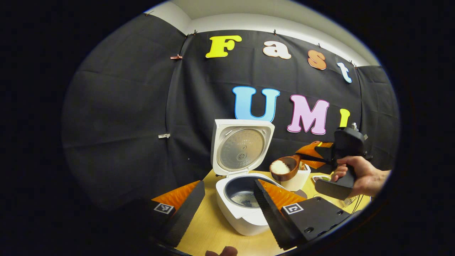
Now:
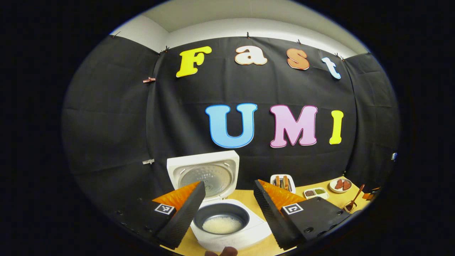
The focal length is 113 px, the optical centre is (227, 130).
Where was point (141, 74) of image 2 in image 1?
[169, 51]
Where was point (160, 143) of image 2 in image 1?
[179, 117]
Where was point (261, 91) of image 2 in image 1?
[284, 81]
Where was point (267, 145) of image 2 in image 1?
[284, 129]
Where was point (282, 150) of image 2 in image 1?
[296, 135]
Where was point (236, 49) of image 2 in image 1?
[264, 43]
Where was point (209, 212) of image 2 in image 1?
[236, 186]
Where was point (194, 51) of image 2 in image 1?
[225, 38]
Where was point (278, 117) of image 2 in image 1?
[296, 105]
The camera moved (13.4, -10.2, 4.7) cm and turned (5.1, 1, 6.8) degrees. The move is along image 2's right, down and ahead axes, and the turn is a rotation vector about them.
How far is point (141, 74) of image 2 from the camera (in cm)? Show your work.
Same point in image 1: (169, 51)
Lens distortion: too large to triangulate
Depth ≈ 62.1 cm
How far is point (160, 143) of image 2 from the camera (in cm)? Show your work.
Same point in image 1: (179, 117)
Lens distortion: too large to triangulate
Depth ≈ 76.1 cm
